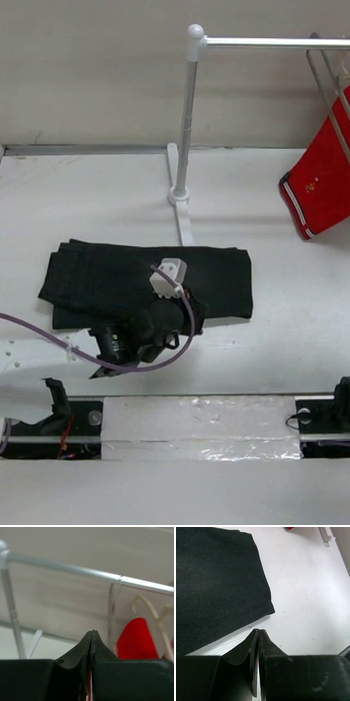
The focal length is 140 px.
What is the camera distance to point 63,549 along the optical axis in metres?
0.53

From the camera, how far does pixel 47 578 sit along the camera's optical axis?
2.041 ft

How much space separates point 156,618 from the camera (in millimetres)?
355

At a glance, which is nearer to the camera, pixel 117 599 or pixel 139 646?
pixel 139 646

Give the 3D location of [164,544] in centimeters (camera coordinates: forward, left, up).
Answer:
(43.5, -24.4, 21.9)

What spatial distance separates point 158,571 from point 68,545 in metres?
0.33

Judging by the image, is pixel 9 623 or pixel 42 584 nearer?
pixel 42 584

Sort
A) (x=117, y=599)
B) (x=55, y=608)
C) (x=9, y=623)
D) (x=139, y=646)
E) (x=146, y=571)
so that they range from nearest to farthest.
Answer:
(x=139, y=646) < (x=146, y=571) < (x=117, y=599) < (x=55, y=608) < (x=9, y=623)

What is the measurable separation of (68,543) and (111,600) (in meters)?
0.27

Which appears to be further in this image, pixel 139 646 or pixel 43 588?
pixel 43 588

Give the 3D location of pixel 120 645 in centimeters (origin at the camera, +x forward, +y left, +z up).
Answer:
(49.8, -11.8, -11.1)

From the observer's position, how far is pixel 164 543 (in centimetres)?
43.4

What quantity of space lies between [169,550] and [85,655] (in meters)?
0.50

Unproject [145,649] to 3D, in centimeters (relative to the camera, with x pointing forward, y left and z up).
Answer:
(39.1, -16.2, -9.9)

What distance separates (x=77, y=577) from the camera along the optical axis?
0.59 m

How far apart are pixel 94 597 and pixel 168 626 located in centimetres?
31.2

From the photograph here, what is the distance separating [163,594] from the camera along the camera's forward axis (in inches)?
12.17

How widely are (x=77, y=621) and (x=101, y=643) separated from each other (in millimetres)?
615

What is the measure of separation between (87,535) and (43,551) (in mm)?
184

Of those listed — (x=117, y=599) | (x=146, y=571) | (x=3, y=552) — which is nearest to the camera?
(x=3, y=552)

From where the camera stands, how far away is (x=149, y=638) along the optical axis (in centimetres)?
41.9

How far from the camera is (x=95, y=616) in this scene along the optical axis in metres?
0.68

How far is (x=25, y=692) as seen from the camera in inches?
1.20
